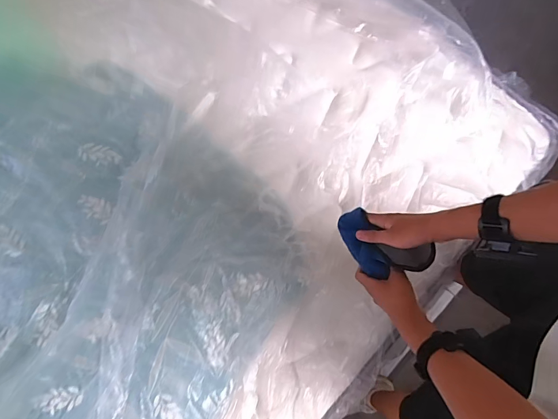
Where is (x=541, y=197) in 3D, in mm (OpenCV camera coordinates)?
(317, -15, 451)

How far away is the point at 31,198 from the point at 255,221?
1.339 feet

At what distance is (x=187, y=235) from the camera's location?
2.131ft

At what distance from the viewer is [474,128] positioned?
2.970ft

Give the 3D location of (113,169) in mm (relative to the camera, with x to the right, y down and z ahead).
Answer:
(-304, -73, 685)

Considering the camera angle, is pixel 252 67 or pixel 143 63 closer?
pixel 143 63

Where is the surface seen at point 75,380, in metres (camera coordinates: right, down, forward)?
(-0.348, 0.292, 0.636)

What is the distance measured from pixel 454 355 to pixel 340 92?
705mm

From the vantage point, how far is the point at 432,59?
91.8 centimetres

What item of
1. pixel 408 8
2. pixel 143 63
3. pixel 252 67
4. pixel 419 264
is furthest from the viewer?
pixel 408 8

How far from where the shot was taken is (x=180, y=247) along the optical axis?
2.119ft

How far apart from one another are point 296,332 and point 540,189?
533 millimetres

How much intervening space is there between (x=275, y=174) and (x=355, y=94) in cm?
33.3

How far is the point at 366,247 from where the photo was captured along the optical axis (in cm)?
63.7

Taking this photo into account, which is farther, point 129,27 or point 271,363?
point 271,363

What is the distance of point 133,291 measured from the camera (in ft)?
2.048

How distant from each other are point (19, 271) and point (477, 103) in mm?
1028

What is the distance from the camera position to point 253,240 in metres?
0.696

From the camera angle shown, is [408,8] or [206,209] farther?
[408,8]

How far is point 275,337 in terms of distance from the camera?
78.9 centimetres

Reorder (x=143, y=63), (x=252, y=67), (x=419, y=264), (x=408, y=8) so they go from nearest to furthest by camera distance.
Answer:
(x=419, y=264)
(x=143, y=63)
(x=252, y=67)
(x=408, y=8)

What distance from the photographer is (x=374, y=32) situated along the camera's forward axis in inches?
36.55

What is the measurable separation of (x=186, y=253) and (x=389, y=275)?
1.135 ft
